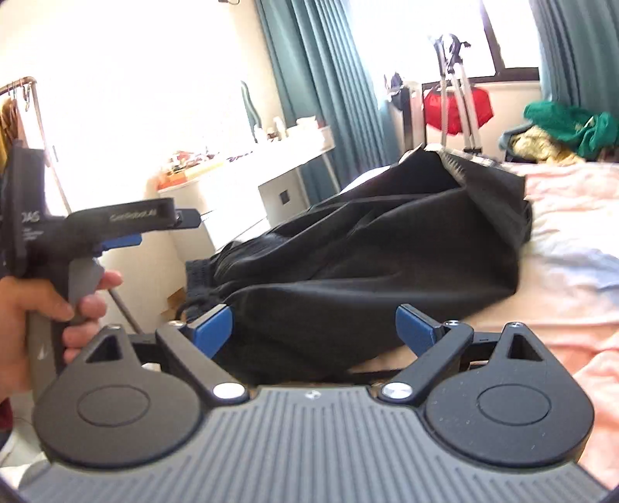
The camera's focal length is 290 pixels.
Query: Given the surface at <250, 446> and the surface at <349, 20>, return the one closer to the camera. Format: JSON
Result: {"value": "surface at <250, 446>"}
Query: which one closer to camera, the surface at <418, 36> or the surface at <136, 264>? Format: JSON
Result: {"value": "surface at <136, 264>"}
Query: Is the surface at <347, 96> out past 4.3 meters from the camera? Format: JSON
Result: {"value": false}
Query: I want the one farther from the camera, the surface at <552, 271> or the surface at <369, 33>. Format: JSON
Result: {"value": "surface at <369, 33>"}
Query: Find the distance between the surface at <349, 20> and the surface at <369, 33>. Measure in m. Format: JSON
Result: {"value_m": 0.2}
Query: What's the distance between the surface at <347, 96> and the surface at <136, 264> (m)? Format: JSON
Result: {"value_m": 1.7}
